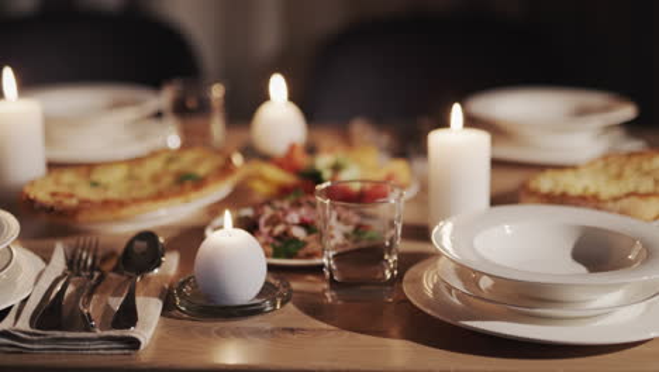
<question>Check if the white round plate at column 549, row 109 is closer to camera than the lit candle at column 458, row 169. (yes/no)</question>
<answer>No</answer>
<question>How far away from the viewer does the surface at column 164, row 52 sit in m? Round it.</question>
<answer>2.6</answer>
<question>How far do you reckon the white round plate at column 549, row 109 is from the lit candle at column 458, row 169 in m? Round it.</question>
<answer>0.5</answer>
